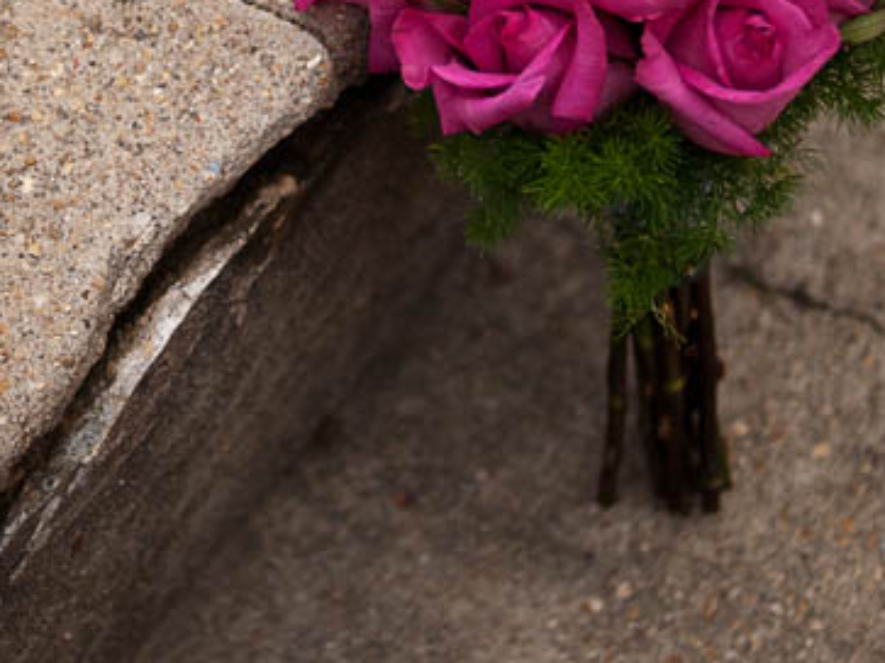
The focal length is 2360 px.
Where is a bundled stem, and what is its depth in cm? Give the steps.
Pixel: (671, 400)
Edge pixels: (666, 505), (678, 281)
Size in pixels = sqrt((678 - 666)^2 + (505 - 281)^2) = 224 px
True size: about 9.1 cm
Distance from the camera = focal length * true size / size in pixels = 2360 * 9.1 / 224 = 95.9 cm
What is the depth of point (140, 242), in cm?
83.7
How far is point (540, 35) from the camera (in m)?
0.734
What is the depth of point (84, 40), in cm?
87.1
